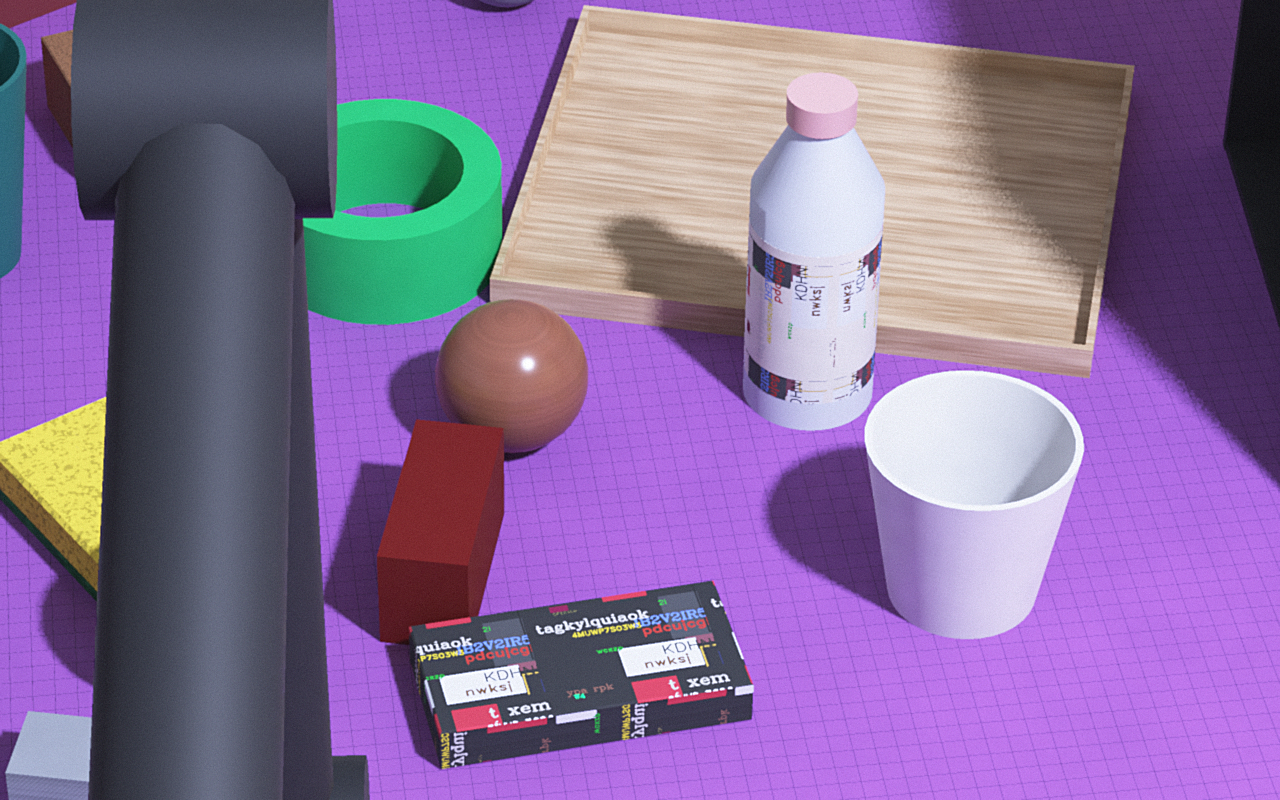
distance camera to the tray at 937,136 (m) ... 1.93
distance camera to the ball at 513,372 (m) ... 1.70
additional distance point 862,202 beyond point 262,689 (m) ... 0.65
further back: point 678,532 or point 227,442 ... point 678,532
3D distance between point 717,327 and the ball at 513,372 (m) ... 0.14
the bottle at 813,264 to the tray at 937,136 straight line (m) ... 0.25
